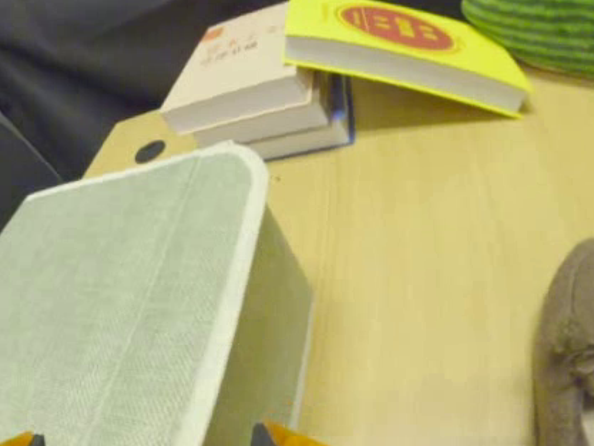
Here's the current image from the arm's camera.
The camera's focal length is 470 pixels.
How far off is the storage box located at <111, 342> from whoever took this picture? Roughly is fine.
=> About 0.18 m
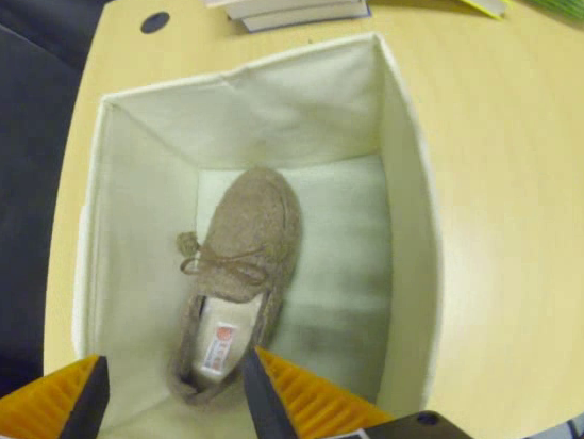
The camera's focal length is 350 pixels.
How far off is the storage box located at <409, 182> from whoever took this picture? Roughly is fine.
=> About 0.20 m
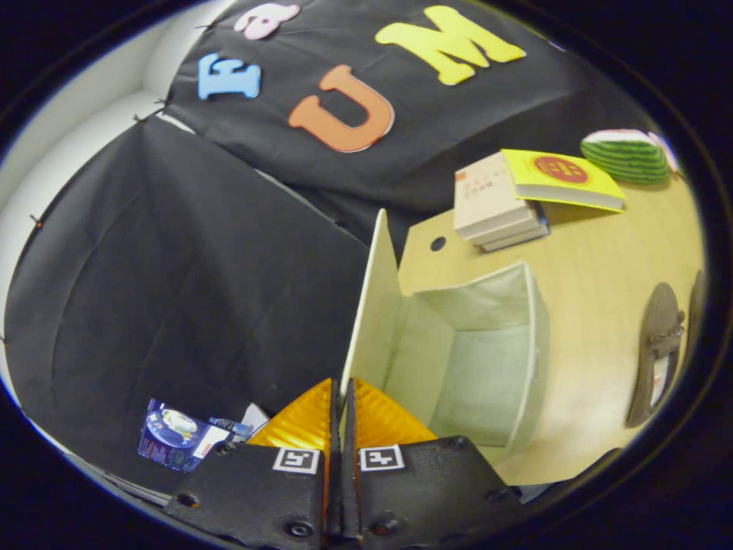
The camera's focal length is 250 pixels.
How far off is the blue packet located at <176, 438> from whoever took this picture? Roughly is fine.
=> About 0.46 m
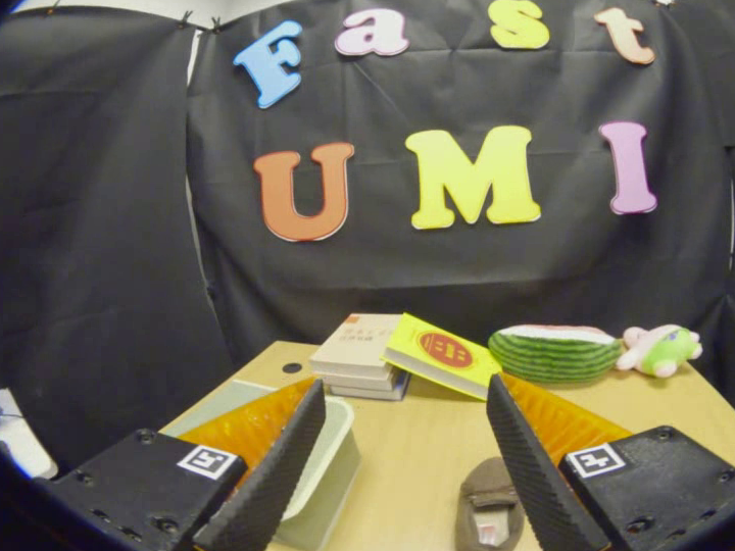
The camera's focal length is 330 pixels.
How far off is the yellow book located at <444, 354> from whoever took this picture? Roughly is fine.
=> About 0.66 m
